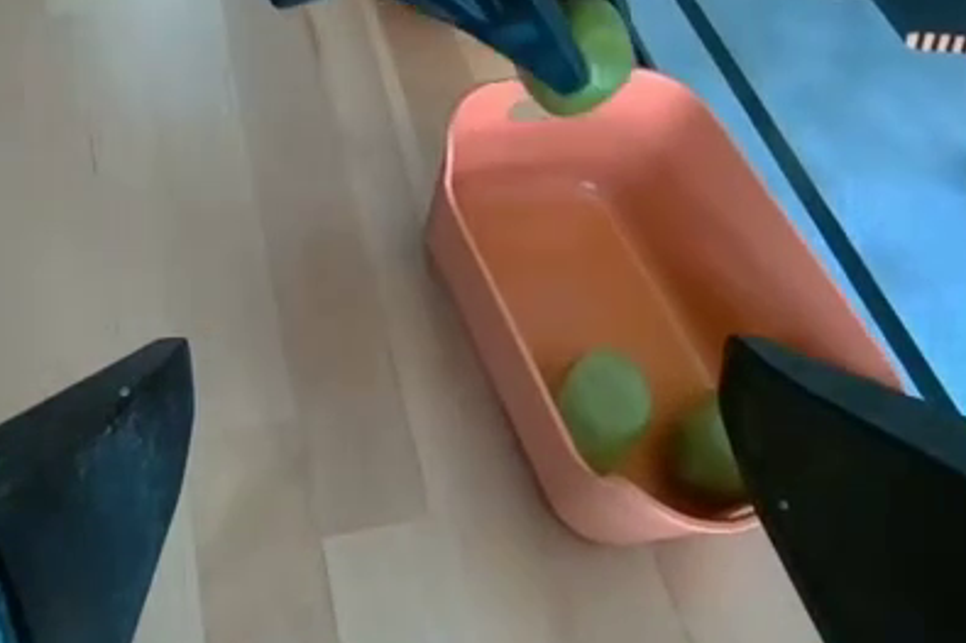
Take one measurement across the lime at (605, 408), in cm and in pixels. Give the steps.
True span ≈ 3.6 cm
Opposite edges: (569, 372), (635, 438)
Span in pixels = √((635 - 569)² + (438 - 372)²) = 93 px
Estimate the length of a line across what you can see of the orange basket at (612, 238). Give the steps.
True span ≈ 15.6 cm
Opposite edges: (496, 391), (771, 196)
Span in pixels = √((771 - 496)² + (391 - 196)²) = 337 px
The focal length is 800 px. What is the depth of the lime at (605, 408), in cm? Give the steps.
Depth = focal length · true span / span in pixels = 800 · 3.6 / 93 = 31.0 cm
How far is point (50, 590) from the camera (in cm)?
7.1
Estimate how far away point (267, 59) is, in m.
0.436
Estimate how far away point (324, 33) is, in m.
0.461
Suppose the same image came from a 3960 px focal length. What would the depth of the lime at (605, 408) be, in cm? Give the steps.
Depth = focal length · true span / span in pixels = 3960 · 3.6 / 93 = 153.3 cm
